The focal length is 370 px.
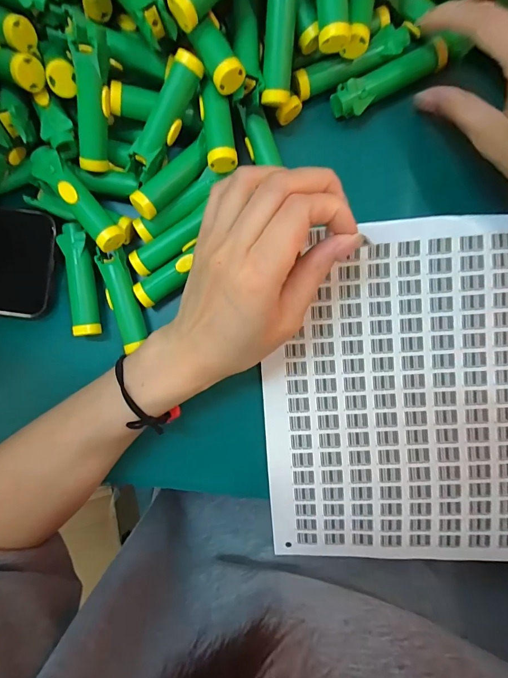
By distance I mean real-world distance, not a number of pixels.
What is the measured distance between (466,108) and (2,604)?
1.303 feet

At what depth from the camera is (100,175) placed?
0.25m

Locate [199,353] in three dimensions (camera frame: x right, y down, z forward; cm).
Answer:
(-3.3, 0.8, 21.9)

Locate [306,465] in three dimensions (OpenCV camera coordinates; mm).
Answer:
(37, 90, 269)

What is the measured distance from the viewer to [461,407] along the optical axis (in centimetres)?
26.2

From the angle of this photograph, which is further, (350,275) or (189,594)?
(189,594)

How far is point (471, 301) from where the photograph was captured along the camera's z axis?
0.25m

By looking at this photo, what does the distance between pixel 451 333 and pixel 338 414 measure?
0.309 ft

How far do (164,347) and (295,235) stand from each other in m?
0.11

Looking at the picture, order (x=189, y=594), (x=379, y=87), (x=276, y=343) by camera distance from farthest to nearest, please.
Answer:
(x=189, y=594)
(x=379, y=87)
(x=276, y=343)

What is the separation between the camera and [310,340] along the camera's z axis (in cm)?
26.5

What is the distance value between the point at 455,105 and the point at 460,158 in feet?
0.14

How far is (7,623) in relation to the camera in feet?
0.66

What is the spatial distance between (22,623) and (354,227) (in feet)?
0.94

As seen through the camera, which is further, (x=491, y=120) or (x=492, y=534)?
(x=492, y=534)

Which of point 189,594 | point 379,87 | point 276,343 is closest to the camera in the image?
point 276,343

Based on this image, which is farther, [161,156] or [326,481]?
[326,481]

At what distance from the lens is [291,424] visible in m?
0.27

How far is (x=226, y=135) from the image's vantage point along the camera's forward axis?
23.6 cm

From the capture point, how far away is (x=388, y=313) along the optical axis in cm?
25.9

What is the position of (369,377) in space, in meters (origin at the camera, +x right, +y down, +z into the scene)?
(0.081, 0.026, 0.264)

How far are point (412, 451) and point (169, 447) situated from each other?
0.17m

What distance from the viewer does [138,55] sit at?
0.23 m
